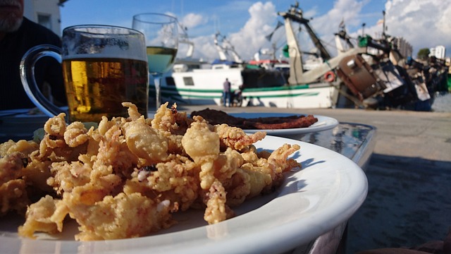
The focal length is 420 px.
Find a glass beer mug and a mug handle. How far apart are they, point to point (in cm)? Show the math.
Glass beer mug: pixel (94, 73), depth ≈ 36.8 cm
Mug handle: pixel (32, 80), depth ≈ 39.1 cm
Gap across the image ≈ 6.5 cm
Depth gap = 39.1 − 36.8 = 2.3 cm
Distance = √(gap across the image² + depth gap²) = √(6.5² + 2.3²) = 6.9 cm
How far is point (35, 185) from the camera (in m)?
0.23
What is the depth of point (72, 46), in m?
0.36
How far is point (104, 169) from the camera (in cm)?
22.0
